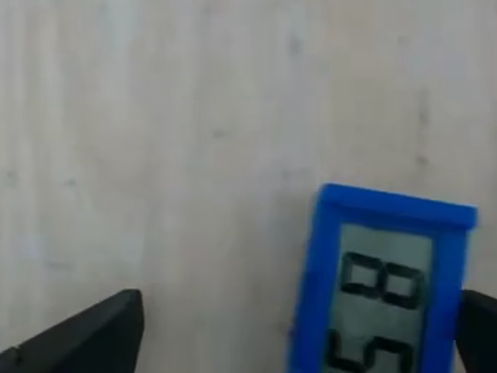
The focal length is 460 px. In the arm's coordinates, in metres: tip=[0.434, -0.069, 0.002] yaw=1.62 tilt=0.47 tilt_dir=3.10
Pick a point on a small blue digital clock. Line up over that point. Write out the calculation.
Small blue digital clock: at (379, 337)
Going straight down, the gripper lands at: (296, 305)
Error right in the image ≈ 0.019 m
Error up in the image ≈ -0.008 m
Image right, in the arm's axes = (cos(yaw), sin(yaw)) = (cos(1.62), sin(1.62)) = (-0.049, 0.999)
Image up, in the arm's axes = (-sin(yaw), cos(yaw)) = (-0.999, -0.049)
Move = error right * image right + error up * image up = 0.019 * (-0.049, 0.999) + (-0.008) * (-0.999, -0.049) = (0.007, 0.019) m
Target = tip + move = (0.434, -0.069) + (0.007, 0.019) = (0.441, -0.050) m
Length of the move = sqrt(0.007^2 + 0.019^2) = 0.02025 m
Already lined up (within 0.02 m)? 0.02025 >= 0.02, so no
